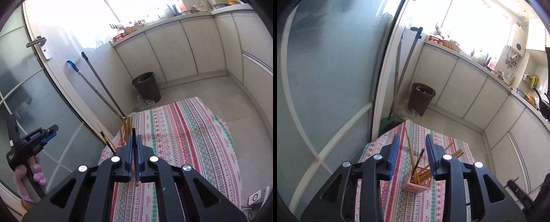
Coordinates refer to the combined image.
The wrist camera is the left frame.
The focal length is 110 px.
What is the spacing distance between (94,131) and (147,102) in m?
0.674

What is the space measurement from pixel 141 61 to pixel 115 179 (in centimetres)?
123.2

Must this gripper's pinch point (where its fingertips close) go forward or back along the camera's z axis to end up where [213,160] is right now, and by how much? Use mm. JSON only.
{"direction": "forward", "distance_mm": 125}

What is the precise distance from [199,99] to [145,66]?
2.737 feet

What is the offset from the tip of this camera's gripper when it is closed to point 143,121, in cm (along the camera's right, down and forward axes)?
(4.9, 1.1, 45.6)

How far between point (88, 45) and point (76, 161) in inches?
35.54

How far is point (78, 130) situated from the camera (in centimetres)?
48.1

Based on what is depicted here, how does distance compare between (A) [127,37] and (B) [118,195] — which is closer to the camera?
(B) [118,195]

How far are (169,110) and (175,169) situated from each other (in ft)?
1.650

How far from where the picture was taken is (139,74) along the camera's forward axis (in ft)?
4.075

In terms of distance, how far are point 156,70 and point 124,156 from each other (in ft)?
3.971

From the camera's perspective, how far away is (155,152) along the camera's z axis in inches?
16.09

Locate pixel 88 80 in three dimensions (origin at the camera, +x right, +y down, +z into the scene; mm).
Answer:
(-346, -245, 710)

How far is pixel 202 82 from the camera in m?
1.008

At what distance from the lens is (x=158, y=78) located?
47.39 inches

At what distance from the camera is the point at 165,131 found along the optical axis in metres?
0.452

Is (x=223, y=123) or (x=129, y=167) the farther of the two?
(x=223, y=123)

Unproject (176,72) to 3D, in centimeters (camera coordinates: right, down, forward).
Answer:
(48.0, -46.5, 109.0)

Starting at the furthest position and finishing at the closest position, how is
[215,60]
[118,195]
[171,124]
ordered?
1. [215,60]
2. [171,124]
3. [118,195]

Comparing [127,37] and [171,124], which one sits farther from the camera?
[127,37]

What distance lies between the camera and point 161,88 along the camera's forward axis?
4.272 feet

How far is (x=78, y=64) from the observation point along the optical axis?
0.635m

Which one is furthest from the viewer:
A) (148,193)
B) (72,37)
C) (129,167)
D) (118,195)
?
(72,37)

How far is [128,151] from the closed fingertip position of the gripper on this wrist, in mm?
39

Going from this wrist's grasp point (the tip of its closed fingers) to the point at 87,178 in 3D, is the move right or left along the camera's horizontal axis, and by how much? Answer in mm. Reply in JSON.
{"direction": "left", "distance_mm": 35}

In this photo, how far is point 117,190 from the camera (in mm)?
332

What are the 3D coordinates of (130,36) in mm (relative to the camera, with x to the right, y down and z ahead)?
(-43, -834, 925)
